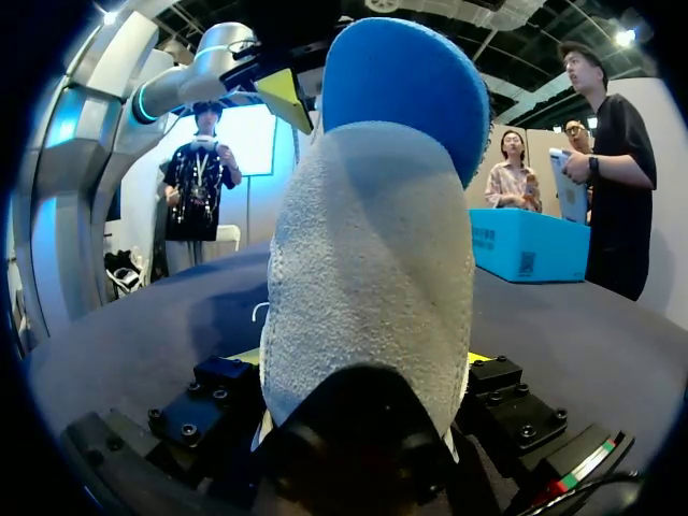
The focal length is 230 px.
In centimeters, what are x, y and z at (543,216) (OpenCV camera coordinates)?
(36.5, -9.5, 33.1)

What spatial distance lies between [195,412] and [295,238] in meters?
0.06

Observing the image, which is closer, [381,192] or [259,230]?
[381,192]

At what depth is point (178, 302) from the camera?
21.4cm

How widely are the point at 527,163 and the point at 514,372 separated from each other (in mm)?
2331

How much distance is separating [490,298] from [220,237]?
1.83 meters

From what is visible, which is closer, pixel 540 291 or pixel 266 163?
pixel 540 291

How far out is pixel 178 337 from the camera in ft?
0.49

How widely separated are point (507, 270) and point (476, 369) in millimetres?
389

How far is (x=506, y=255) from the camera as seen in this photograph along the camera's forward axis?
377mm

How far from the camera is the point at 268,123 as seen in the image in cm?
150.6

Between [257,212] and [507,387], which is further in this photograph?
[257,212]

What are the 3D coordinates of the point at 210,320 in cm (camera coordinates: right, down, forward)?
(-15.0, 5.7, 18.7)

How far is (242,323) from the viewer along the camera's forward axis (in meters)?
0.19

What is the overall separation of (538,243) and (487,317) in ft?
0.85

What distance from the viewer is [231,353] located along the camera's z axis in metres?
0.14

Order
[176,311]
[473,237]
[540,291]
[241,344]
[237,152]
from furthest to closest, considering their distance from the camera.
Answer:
[237,152] → [473,237] → [540,291] → [176,311] → [241,344]

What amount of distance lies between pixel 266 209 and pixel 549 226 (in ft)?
5.92

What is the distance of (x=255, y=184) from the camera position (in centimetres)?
162.4

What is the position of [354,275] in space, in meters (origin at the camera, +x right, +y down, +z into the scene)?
(-0.001, 0.003, 0.053)

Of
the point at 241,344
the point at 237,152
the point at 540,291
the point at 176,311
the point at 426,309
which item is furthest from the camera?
the point at 237,152

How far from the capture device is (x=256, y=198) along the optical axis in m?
1.65

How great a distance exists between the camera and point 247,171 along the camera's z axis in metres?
1.56
